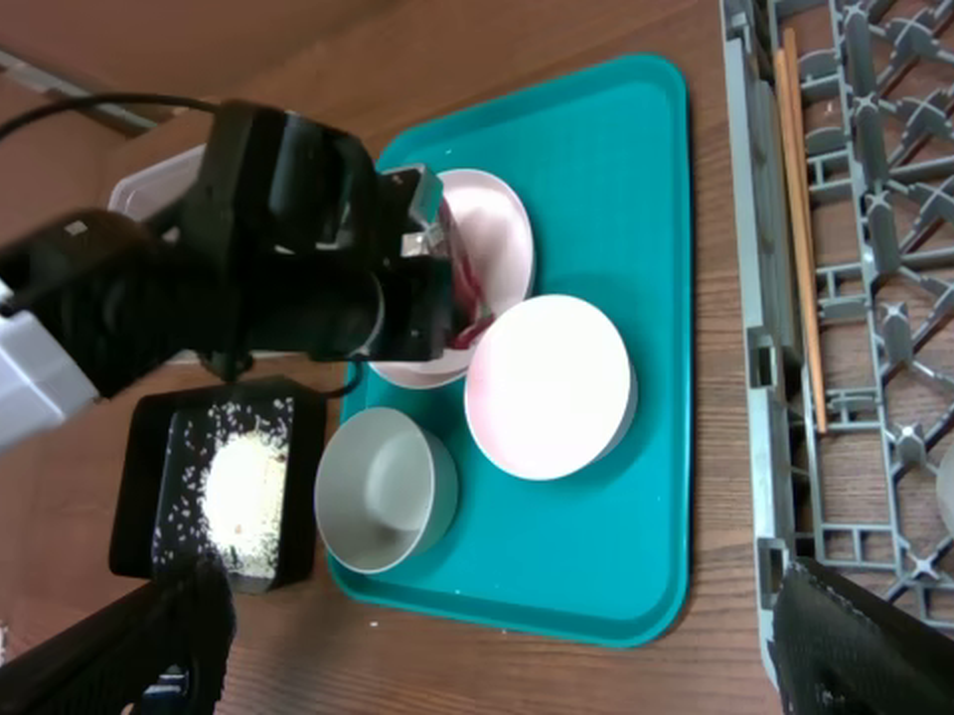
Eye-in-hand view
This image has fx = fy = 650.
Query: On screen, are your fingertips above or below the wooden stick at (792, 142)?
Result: Below
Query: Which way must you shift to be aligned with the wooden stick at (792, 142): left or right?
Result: Right
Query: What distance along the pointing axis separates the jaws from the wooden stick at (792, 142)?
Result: 33.2cm
